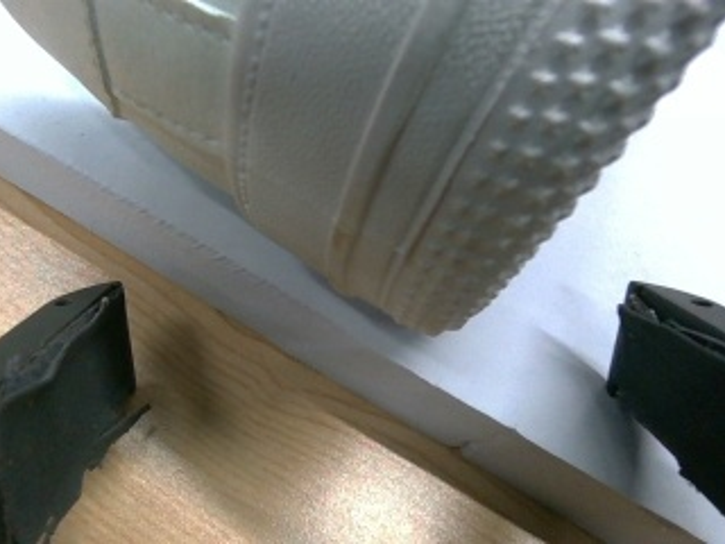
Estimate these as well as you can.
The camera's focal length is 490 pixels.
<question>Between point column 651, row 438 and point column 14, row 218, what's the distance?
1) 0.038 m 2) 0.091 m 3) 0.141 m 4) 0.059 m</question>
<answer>3) 0.141 m</answer>
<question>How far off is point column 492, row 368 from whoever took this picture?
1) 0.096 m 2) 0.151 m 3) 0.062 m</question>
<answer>1) 0.096 m</answer>
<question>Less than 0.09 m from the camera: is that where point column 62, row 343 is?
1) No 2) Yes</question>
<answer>2) Yes</answer>
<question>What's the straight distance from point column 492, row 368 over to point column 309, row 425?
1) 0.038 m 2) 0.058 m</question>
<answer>1) 0.038 m</answer>
